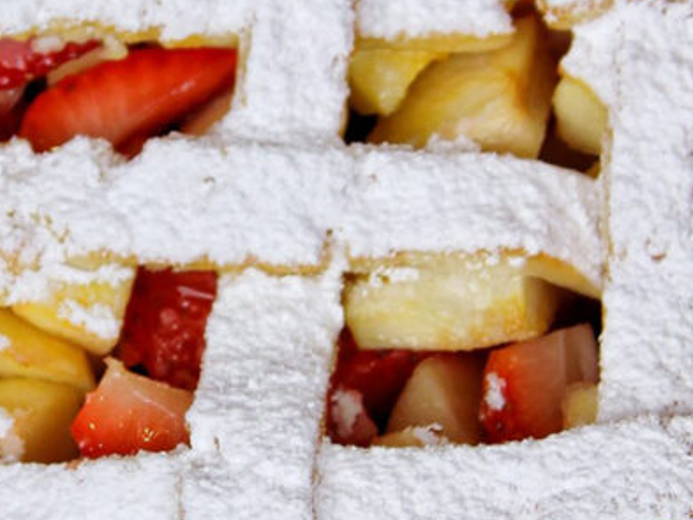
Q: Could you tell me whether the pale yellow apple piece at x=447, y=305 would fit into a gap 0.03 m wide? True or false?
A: True.
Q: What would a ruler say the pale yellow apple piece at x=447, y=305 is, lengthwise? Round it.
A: 0.03 m.
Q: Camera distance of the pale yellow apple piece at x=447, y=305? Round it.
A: 0.39 m.
